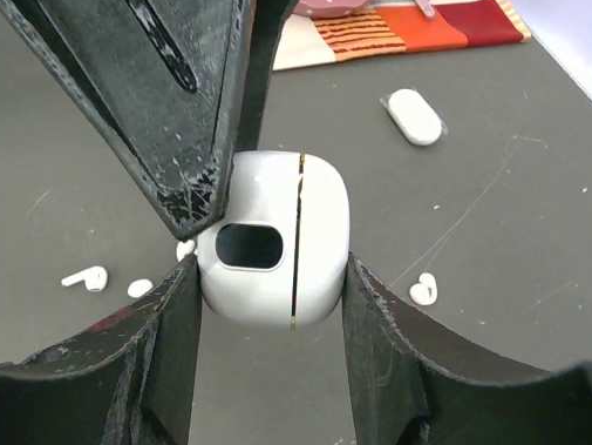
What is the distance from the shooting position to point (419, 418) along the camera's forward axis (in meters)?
0.067

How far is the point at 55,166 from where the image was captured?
0.379 m

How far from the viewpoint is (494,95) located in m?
0.540

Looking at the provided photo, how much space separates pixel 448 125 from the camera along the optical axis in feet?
1.639

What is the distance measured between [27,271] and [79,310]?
0.050 metres

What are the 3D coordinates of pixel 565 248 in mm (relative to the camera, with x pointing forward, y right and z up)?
(454, 265, -25)

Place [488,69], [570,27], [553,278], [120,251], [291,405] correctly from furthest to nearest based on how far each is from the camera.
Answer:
[570,27]
[488,69]
[553,278]
[120,251]
[291,405]

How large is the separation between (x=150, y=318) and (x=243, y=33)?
6.5 centimetres

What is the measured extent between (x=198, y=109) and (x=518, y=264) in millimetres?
407

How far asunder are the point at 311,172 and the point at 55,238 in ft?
0.961

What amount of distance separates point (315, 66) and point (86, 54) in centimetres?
42.5

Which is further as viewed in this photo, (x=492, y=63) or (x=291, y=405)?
(x=492, y=63)

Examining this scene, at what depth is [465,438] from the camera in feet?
0.186

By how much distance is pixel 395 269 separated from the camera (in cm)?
40.2

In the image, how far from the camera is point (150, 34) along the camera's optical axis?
0.100 meters

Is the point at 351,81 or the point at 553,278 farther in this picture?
the point at 351,81

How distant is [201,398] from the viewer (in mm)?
321

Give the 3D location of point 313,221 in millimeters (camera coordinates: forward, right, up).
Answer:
(128, 5, 0)

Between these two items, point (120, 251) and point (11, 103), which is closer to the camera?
point (120, 251)

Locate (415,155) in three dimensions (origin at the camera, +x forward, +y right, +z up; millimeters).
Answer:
(468, 122, 68)

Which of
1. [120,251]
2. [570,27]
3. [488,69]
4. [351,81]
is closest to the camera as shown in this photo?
[120,251]

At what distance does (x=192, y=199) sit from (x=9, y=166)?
1.111ft

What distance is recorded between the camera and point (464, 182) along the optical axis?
0.466 metres
